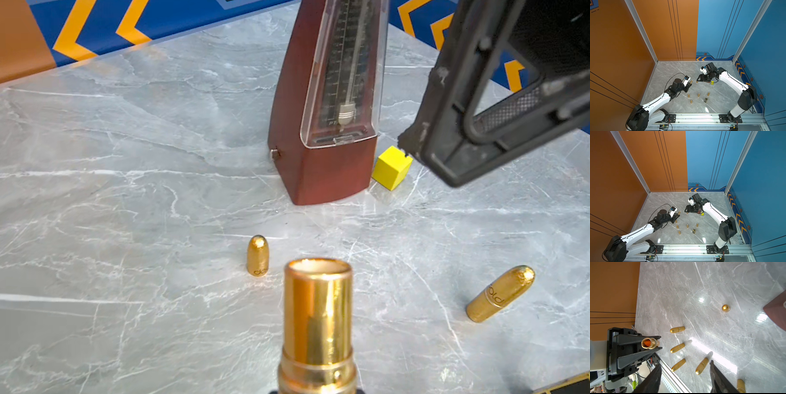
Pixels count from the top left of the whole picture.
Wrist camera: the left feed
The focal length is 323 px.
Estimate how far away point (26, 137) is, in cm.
33.3
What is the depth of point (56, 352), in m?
0.227
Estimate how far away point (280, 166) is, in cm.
34.7
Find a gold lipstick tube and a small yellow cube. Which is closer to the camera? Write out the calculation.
Gold lipstick tube: at (317, 340), depth ≈ 7.1 cm
Small yellow cube: at (390, 169), depth ≈ 35.2 cm
Comparison: 7.1 < 35.2
Closer: gold lipstick tube
